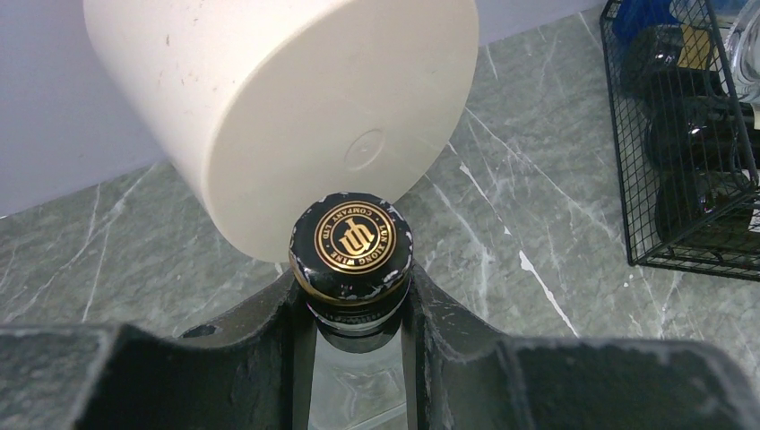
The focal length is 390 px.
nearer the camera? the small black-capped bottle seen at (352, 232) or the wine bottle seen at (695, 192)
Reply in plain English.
Should be the small black-capped bottle.
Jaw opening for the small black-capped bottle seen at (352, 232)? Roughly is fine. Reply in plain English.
That'd be about 0.03 meters.
